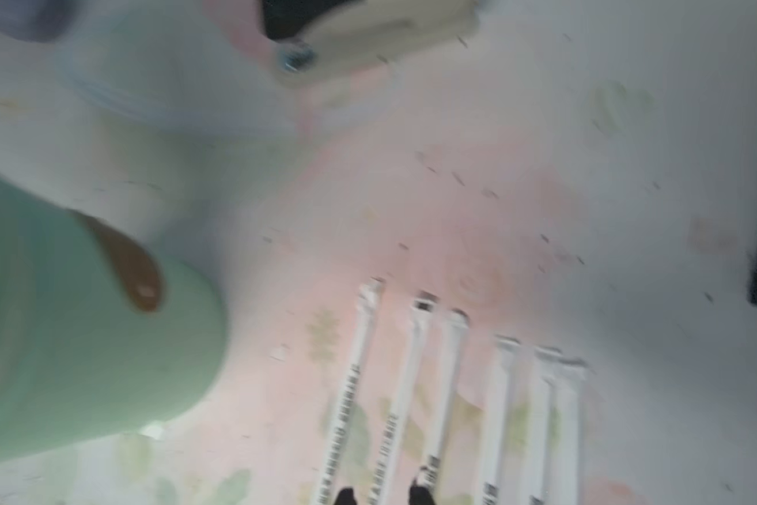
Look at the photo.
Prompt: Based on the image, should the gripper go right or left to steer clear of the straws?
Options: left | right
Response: left

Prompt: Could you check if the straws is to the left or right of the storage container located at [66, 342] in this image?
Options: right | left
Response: right

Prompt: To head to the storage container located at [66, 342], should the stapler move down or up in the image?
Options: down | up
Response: down

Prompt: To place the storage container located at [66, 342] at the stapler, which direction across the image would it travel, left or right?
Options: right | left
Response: right

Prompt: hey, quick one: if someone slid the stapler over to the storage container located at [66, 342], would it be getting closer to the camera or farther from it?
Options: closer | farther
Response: closer

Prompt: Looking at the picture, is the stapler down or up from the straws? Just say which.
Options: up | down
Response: up

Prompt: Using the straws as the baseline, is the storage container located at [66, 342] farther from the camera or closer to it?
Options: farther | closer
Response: closer

